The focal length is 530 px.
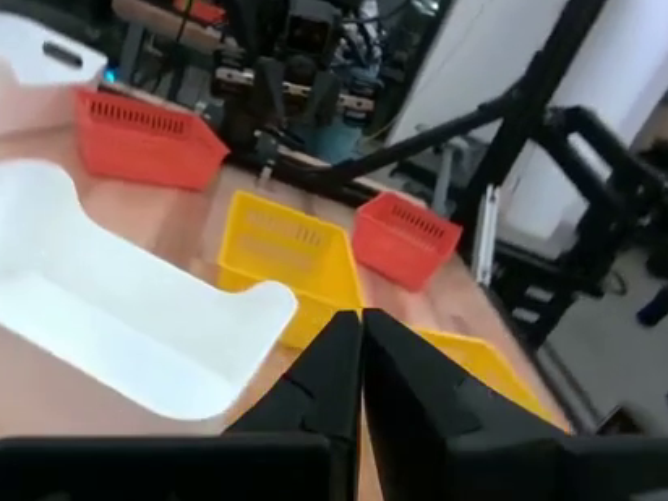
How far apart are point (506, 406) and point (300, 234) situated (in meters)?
0.446

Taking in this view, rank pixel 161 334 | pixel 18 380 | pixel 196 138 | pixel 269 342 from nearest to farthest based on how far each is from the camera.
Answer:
1. pixel 18 380
2. pixel 269 342
3. pixel 161 334
4. pixel 196 138

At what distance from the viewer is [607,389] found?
7.969ft

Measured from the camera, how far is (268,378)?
1.210ft

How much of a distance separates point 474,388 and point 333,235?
1.446 ft

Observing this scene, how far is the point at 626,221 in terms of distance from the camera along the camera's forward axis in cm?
82.8

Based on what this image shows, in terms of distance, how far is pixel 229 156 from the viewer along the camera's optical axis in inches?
28.66

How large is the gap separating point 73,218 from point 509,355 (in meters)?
0.439

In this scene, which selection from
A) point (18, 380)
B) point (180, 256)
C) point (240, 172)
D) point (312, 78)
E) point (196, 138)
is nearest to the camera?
point (18, 380)

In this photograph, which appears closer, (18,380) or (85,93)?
(18,380)

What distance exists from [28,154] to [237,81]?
0.225 meters

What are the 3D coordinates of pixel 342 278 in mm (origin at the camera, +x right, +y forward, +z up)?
(7, 463, -24)

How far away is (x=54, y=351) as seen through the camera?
20.0 centimetres

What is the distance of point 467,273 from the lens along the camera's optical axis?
73.1 centimetres

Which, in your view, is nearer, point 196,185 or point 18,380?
point 18,380

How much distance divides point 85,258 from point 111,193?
183mm

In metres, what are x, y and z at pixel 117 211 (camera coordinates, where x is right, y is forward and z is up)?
(-0.202, 0.479, 0.036)

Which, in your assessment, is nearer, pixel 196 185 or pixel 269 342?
pixel 269 342

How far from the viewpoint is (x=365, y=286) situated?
56.8cm

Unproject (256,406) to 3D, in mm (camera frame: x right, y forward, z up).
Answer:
(-10, 67, -20)

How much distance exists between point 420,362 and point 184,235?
0.443 meters

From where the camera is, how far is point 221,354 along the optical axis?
339 mm

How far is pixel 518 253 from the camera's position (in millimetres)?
870
